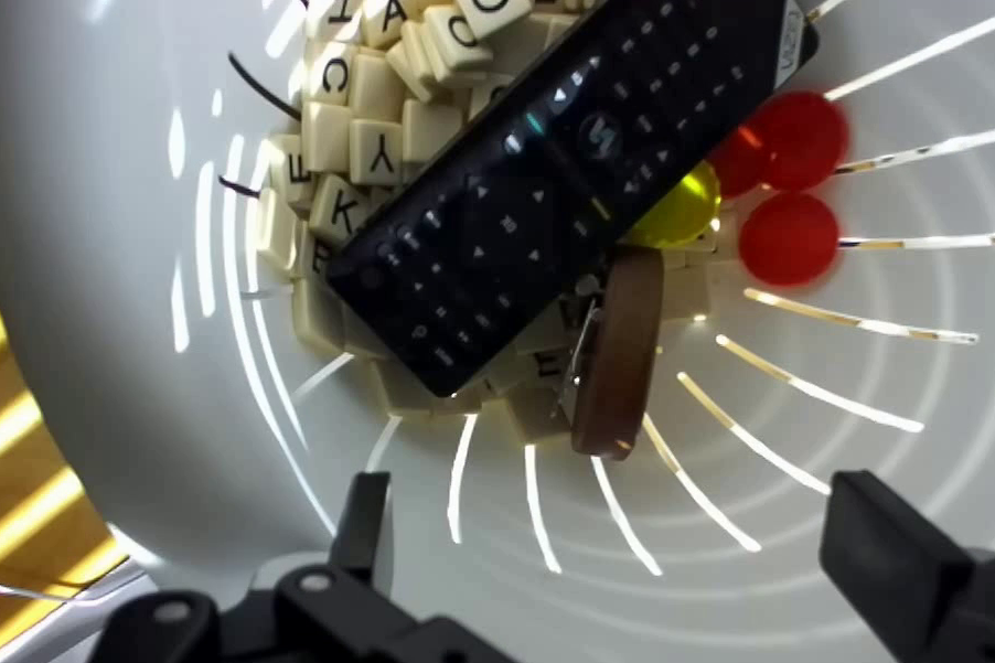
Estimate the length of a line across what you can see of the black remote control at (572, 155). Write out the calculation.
True size ~ 5.4 cm
Edge pixels: (509, 88), (636, 222)
Size in the image = sqrt((636 - 509)**2 + (222 - 88)**2) = 185 px
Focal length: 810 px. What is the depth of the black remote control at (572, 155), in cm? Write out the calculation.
Distance from the camera = focal length * true size / size in the image = 810 * 5.4 / 185 = 23.6 cm
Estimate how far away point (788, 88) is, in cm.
26.6
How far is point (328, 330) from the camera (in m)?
0.237
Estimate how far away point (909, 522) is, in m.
0.133
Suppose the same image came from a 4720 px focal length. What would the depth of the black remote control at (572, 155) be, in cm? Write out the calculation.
Distance from the camera = focal length * true size / size in the image = 4720 * 5.4 / 185 = 137.8 cm
